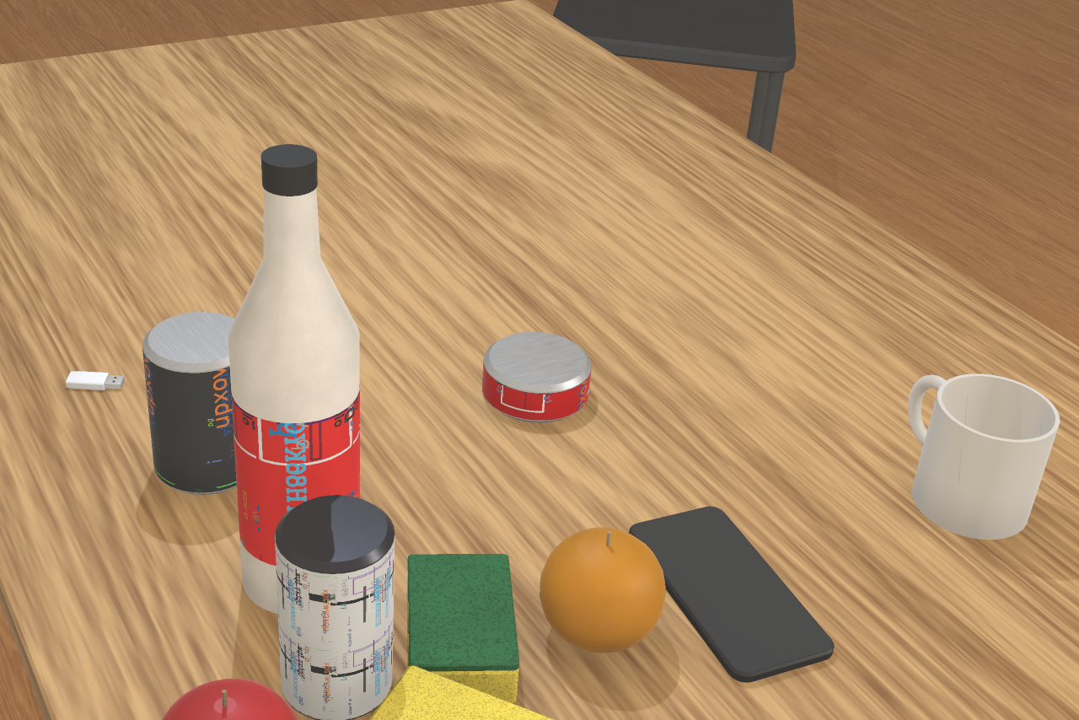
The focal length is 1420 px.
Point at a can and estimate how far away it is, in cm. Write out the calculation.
Position in the image: (335, 606)
Edge pixels: (278, 607), (393, 607)
Apparent size = 393 - 278 = 115 px
Real size: about 6.4 cm
Distance = focal length * real size / apparent size = 1420 * 6.4 / 115 = 79.0 cm
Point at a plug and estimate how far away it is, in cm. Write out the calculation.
Position in the image: (93, 380)
Edge pixels: (67, 379), (123, 382)
Apparent size = sqrt((123 - 67)^2 + (382 - 379)^2) = 56 px
Real size: about 4.3 cm
Distance = focal length * real size / apparent size = 1420 * 4.3 / 56 = 109.0 cm
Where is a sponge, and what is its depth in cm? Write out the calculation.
Position in the image: (464, 620)
Edge pixels: (407, 628), (515, 628)
Apparent size = 515 - 407 = 108 px
Real size: about 6.5 cm
Distance = focal length * real size / apparent size = 1420 * 6.5 / 108 = 85.5 cm
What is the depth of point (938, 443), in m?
1.00
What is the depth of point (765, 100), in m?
2.50
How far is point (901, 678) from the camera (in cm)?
88.9
